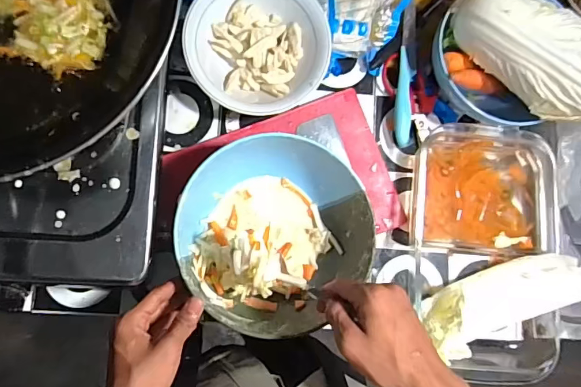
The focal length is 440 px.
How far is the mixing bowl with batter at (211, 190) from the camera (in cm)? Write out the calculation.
Opposite edges: (273, 133), (273, 339)
Physical size parallel to the image plane ≈ 22.0 cm
Size in the image = 339 - 133 = 206 px
Distance from the camera = focal length · physical size / size in the image = 440 · 22.0 / 206 = 47.0 cm
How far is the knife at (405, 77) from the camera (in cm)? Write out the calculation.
Opposite edges: (406, 8), (404, 151)
Physical size parallel to the image plane ≈ 17.9 cm
Size in the image = √((406 - 404)² + (151 - 8)²) = 143 px
Distance from the camera = focal length · physical size / size in the image = 440 · 17.9 / 143 = 55.1 cm
